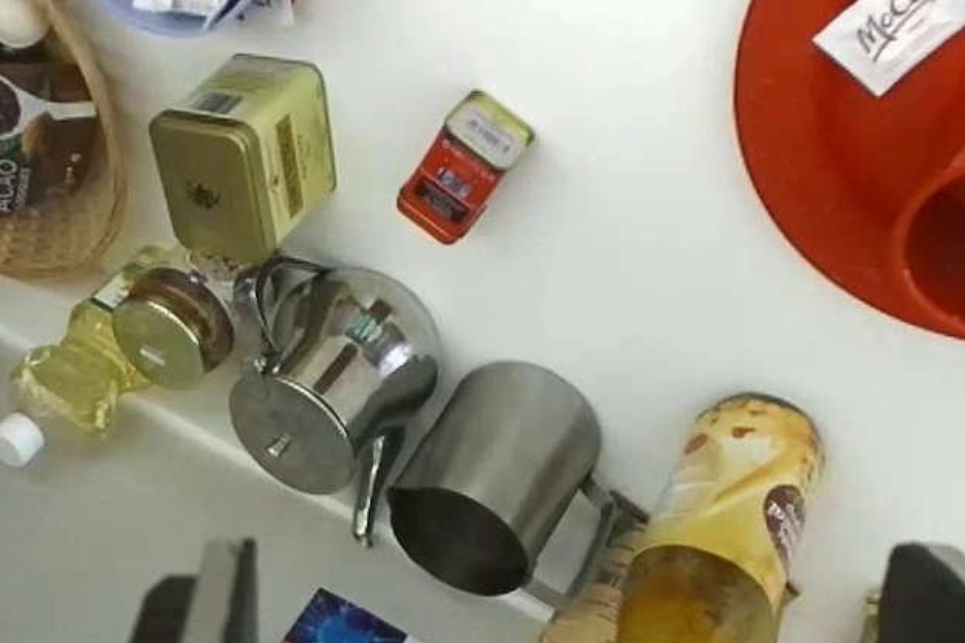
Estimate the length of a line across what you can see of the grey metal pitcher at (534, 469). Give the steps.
Actual size: about 15.3 cm
Opposite edges: (456, 588), (584, 396)
Size in pixels = sqrt((584 - 456)^2 + (588 - 396)^2) = 231 px
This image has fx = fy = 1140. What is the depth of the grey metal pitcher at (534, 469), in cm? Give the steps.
Distance from the camera = focal length * actual size / size in pixels = 1140 * 15.3 / 231 = 75.5 cm
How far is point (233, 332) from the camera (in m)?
0.76
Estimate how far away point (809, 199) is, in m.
0.58
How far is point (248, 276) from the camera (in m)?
0.72
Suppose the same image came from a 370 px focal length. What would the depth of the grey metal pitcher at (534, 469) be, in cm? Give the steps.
Distance from the camera = focal length * actual size / size in pixels = 370 * 15.3 / 231 = 24.5 cm
